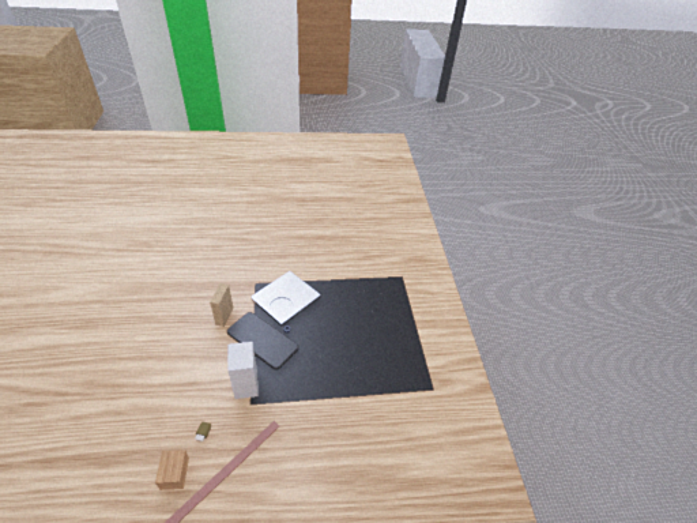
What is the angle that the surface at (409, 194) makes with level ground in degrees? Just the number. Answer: 0
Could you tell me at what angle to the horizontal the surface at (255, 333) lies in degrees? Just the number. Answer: 0
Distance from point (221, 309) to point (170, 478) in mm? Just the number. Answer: 310
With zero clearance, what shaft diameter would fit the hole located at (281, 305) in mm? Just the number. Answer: 50
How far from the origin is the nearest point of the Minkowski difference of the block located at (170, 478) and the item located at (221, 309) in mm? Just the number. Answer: 262
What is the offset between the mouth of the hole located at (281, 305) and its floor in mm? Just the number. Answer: 6
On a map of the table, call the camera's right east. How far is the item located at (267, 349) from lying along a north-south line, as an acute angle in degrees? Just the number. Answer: 57
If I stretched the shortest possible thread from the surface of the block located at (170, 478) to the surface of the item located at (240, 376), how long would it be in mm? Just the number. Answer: 117
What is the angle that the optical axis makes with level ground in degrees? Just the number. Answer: 45
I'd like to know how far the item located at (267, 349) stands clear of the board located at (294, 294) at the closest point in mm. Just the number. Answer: 15
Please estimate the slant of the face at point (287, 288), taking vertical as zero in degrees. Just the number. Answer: 90
